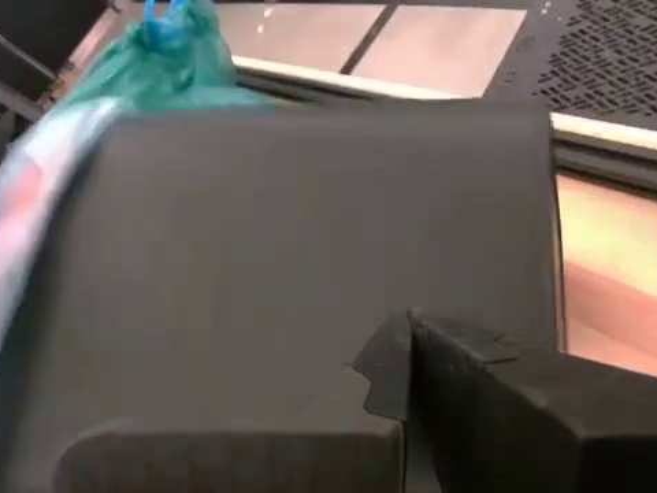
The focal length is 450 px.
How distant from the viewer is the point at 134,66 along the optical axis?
40.6 cm

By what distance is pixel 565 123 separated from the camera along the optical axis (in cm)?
27.7

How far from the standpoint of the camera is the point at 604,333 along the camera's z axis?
0.22 meters

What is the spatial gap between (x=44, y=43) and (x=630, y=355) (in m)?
4.55

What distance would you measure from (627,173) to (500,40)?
1406 millimetres

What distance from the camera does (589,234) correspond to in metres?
0.25

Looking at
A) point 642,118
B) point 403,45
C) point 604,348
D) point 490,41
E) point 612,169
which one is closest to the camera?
point 604,348

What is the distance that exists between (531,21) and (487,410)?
68.0 cm

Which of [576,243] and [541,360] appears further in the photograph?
[576,243]

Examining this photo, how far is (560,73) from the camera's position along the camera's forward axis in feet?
1.74

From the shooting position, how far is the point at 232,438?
3.6 centimetres

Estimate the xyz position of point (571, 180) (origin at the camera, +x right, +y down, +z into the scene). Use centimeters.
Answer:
(15.5, -4.2, 26.9)

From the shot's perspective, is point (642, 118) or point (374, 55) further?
point (374, 55)

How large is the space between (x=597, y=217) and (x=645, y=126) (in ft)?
0.93

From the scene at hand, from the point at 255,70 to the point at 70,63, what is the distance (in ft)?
13.42

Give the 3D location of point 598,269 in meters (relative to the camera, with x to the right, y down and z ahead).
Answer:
(0.153, 0.013, 0.238)

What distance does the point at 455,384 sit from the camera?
0.07m

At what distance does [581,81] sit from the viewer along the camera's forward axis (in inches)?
20.02

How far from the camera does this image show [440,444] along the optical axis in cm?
8.0

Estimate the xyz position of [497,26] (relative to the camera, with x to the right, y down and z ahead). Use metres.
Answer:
(0.575, -0.747, 1.462)

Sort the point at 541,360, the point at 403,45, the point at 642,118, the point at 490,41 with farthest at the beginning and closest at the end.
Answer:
1. the point at 403,45
2. the point at 490,41
3. the point at 642,118
4. the point at 541,360

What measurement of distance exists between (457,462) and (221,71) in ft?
1.53

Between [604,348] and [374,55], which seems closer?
[604,348]
